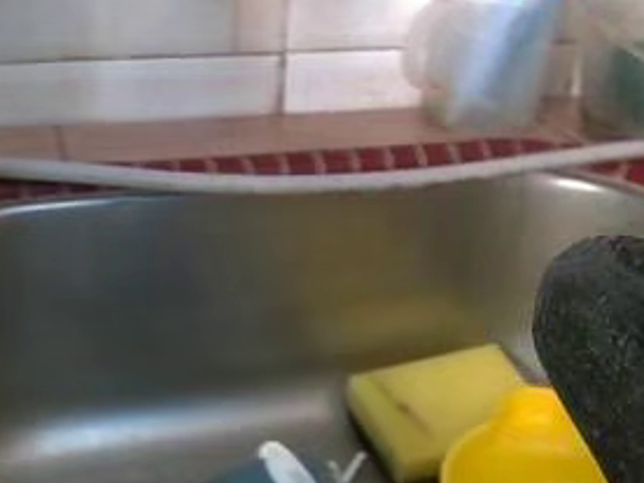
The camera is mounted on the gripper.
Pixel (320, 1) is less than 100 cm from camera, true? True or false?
True.
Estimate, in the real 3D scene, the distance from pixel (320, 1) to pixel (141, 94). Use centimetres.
Approximately 11.5 cm.
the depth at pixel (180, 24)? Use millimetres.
Approximately 511 mm.
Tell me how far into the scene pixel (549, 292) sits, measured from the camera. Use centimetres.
Approximately 10.6 cm.
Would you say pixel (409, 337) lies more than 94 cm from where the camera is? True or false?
False.
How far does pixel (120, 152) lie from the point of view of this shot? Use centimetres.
Approximately 48.0 cm.
